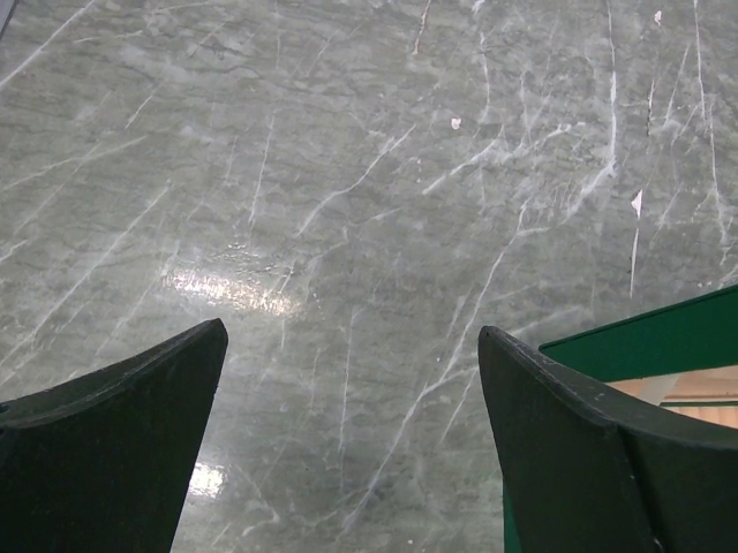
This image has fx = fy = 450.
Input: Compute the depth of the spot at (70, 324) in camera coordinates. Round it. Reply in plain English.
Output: The spot at (70, 324) lies at roughly 11 in from the camera.
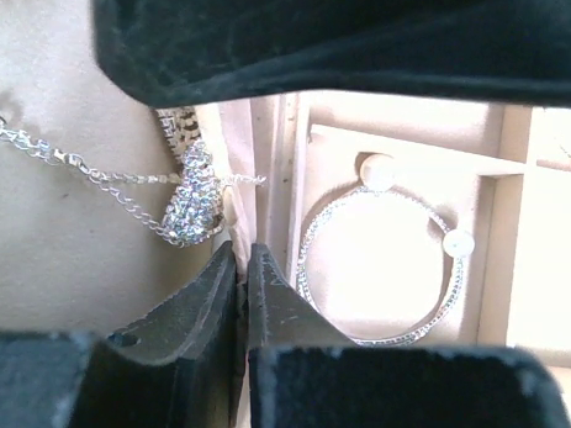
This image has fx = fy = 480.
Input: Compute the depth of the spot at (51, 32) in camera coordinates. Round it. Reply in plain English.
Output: The spot at (51, 32) lies at roughly 4 in from the camera.
